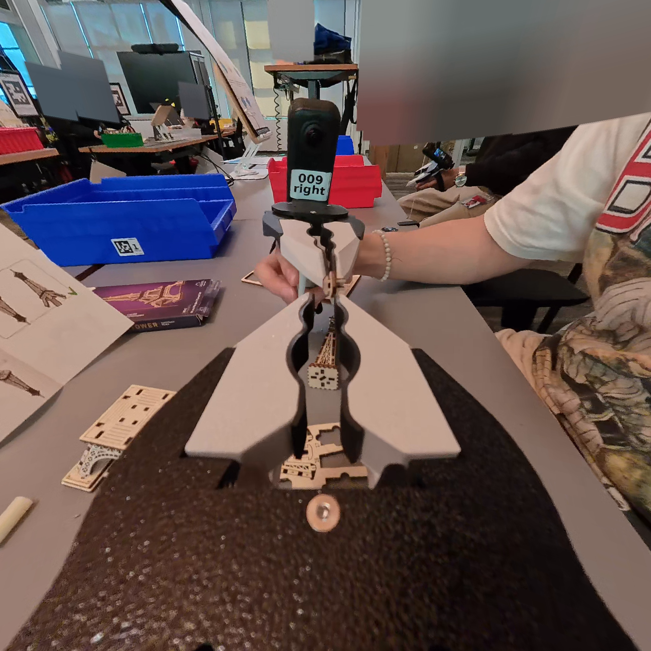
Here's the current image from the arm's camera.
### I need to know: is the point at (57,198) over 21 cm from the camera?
yes

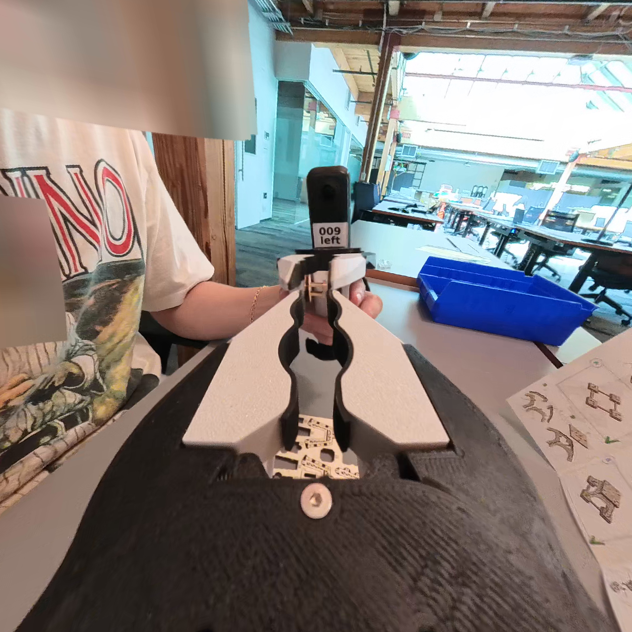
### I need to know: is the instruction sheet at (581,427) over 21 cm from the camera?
yes

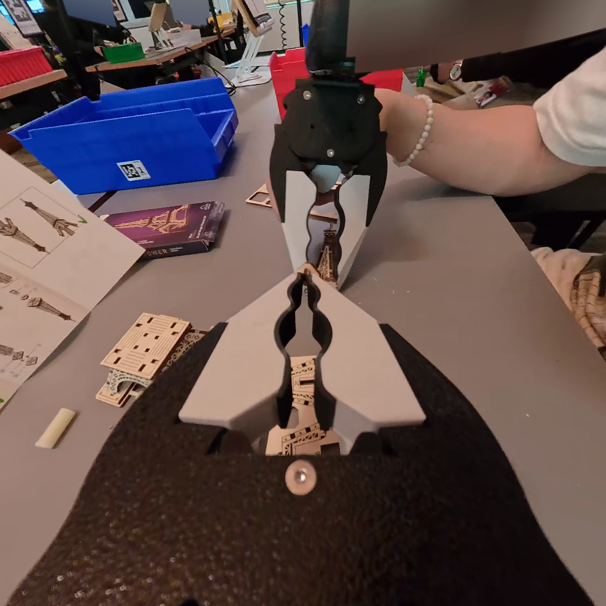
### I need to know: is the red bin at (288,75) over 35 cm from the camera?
yes

